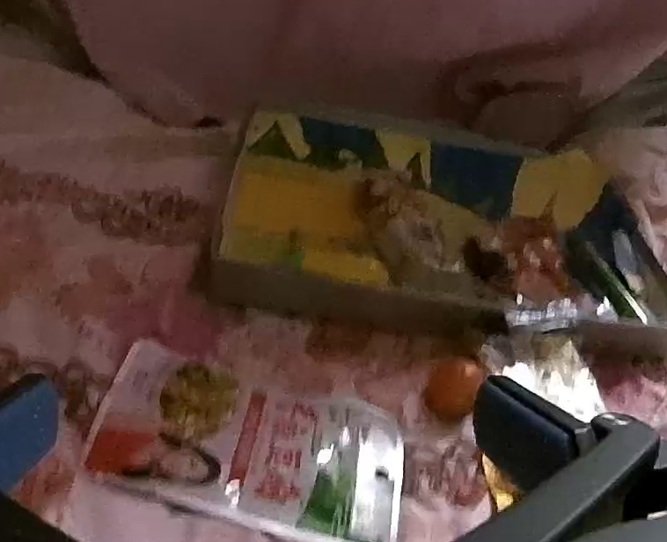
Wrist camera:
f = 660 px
Say which is more distant from the camera: pixel 596,270 or pixel 542,76.
pixel 542,76
Quick one: depth of pixel 175,260 in cm?
42.3
Estimate the extra distance from the camera to pixel 201,125 compared with pixel 387,490. Answer in cm.
25.7
